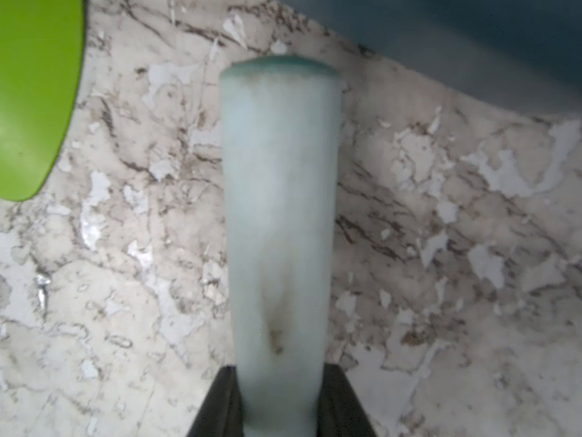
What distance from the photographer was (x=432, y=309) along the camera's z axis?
0.343 ft

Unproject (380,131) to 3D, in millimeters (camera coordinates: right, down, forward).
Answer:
(24, -22, 96)

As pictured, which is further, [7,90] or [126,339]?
[126,339]

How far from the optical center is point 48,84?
0.091m

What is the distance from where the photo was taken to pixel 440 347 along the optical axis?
10.7cm

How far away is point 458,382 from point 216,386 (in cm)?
7.0

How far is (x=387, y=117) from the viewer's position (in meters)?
0.095

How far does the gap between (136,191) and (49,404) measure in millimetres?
76

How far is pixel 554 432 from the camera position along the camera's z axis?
0.110m

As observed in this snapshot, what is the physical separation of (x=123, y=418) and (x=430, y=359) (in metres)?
0.099

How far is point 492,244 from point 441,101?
3.9 centimetres

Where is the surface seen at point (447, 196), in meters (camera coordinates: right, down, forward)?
(0.042, -0.006, 0.098)

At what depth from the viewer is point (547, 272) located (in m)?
0.101

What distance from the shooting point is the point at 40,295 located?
11.0 centimetres

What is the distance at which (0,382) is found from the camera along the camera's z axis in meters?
0.117

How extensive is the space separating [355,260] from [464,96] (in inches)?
1.98

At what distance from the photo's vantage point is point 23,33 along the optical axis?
0.276 feet

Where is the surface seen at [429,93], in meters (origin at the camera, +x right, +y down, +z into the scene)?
(0.036, -0.031, 0.093)

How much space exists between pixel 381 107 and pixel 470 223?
0.038 meters
